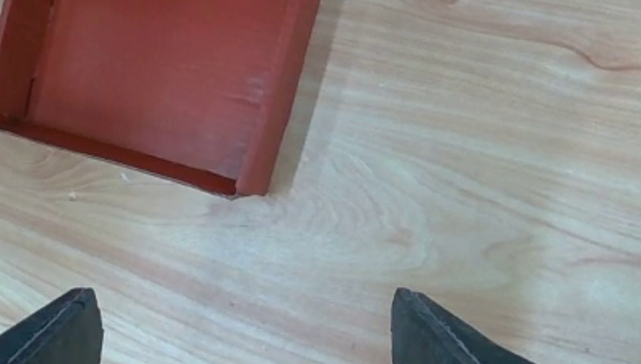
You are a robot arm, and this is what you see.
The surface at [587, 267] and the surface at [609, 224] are 0.016 meters apart.
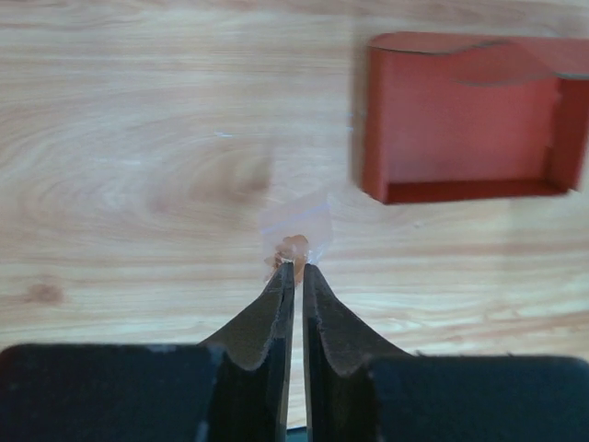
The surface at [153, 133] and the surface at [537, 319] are 0.290 meters apart.
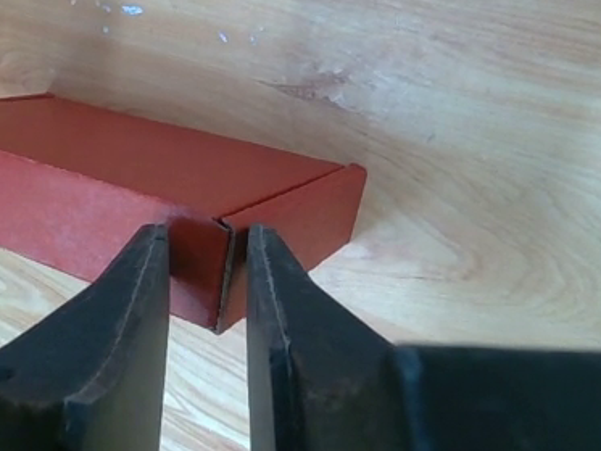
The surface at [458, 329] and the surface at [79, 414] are 0.174 meters apart.
